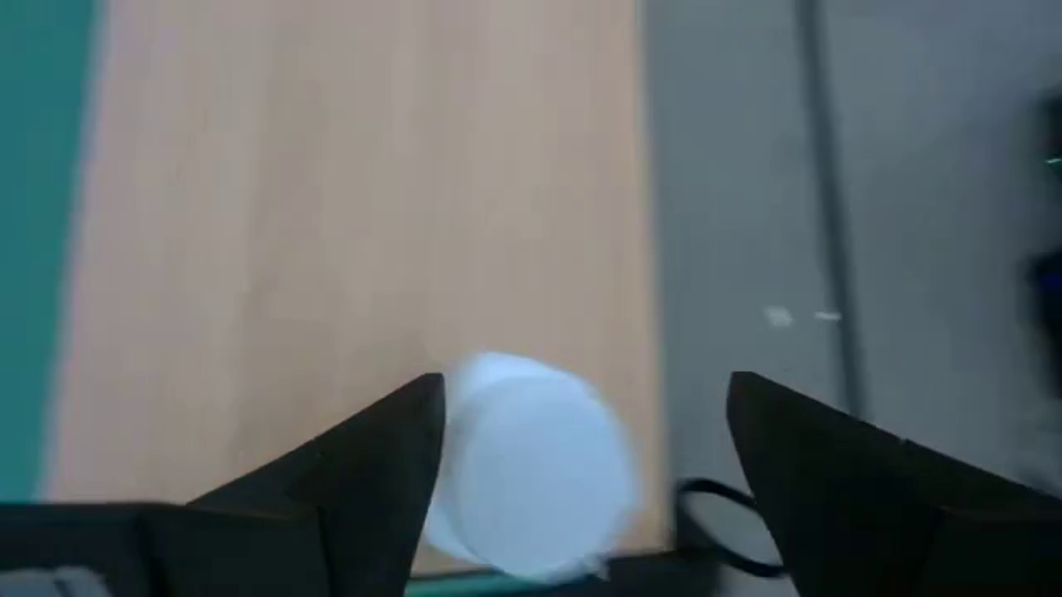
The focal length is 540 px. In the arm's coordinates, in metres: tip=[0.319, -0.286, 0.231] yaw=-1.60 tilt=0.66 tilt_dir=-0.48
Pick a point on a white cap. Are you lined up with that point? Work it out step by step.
White cap: at (531, 465)
Spot straight below the gripper: (573, 393)
Error right in the picture ≈ -0.010 m
Error up in the picture ≈ -0.014 m
Picture right, in the arm's axes = (cos(yaw), sin(yaw)) = (cos(-1.60), sin(-1.60)) = (-0.029, -1.000)
Picture up, in the arm's axes = (-sin(yaw), cos(yaw)) = (1.000, -0.029)
Move = error right * picture right + error up * picture up = -0.010 * (-0.029, -1.000) + (-0.014) * (1.000, -0.029) = (-0.014, 0.010) m
New position = tip + move = (0.319, -0.286) + (-0.014, 0.010) = (0.305, -0.276) m
Length of the move = sqrt((-0.014)^2 + 0.010^2) = 0.017 m
Lined up (within 0.02 m)? 0.017 < 0.02, so yes
